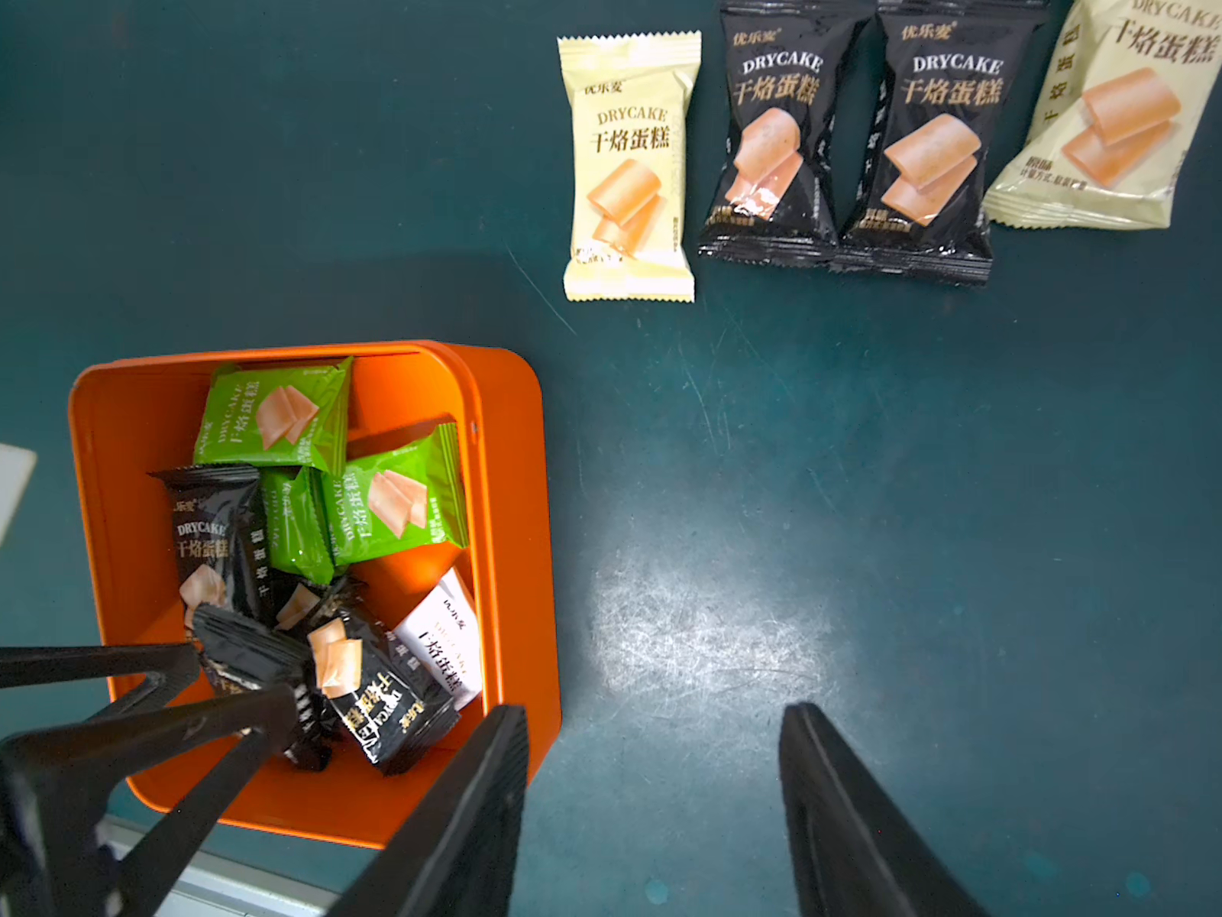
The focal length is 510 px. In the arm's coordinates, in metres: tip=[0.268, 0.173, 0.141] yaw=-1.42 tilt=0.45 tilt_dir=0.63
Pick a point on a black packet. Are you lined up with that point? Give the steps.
Black packet: pixel (954, 43)
Where the gripper would land: (697, 556)
Gap right in the image ≈ 0.085 m
Gap up in the image ≈ 0.175 m
Image right, in the arm's axes = (cos(yaw), sin(yaw)) = (cos(-1.42), sin(-1.42)) = (0.150, -0.989)
Image up, in the arm's axes = (-sin(yaw), cos(yaw)) = (0.989, 0.150)
Move = gap right × image right + gap up × image up = 0.085 × (0.150, -0.989) + 0.175 × (0.989, 0.150) = (0.186, -0.058) m
New position = tip + move = (0.268, 0.173) + (0.186, -0.058) = (0.454, 0.115) m
Length of the move = √(0.186² + (-0.058)²) = 0.195 m
Lined up (within 0.02 m)? 0.195 ≥ 0.02, so no
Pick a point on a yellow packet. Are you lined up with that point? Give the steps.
Yellow packet: pixel (1137, 52)
Where the gripper would land: (697, 556)
Gap right in the image ≈ 0.140 m
Gap up in the image ≈ 0.166 m
Image right, in the arm's axes = (cos(yaw), sin(yaw)) = (cos(-1.42), sin(-1.42)) = (0.150, -0.989)
Image up, in the arm's axes = (-sin(yaw), cos(yaw)) = (0.989, 0.150)
Move = gap right × image right + gap up × image up = 0.140 × (0.150, -0.989) + 0.166 × (0.989, 0.150) = (0.185, -0.114) m
New position = tip + move = (0.268, 0.173) + (0.185, -0.114) = (0.453, 0.059) m
Length of the move = √(0.185² + (-0.114)²) = 0.217 m
Lined up (within 0.02 m)? 0.217 ≥ 0.02, so no
